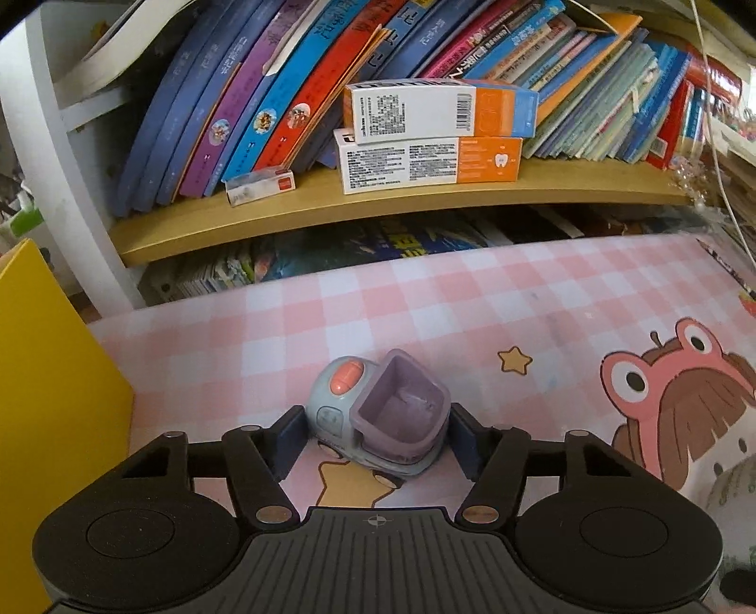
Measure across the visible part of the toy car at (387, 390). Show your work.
Actual span ≈ 4.5 cm
Endpoints: (360, 463), (402, 350)
Apparent span = √((402 − 360)² + (463 − 350)²) = 121 px
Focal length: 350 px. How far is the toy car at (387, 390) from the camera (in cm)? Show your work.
Depth = focal length × actual span ÷ apparent span = 350 × 4.5 ÷ 121 = 13.0 cm
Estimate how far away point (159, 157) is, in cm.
23.8
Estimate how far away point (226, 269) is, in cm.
30.0
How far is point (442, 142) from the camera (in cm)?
23.0
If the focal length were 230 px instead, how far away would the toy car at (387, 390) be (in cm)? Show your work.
Depth = focal length × actual span ÷ apparent span = 230 × 4.5 ÷ 121 = 8.6 cm
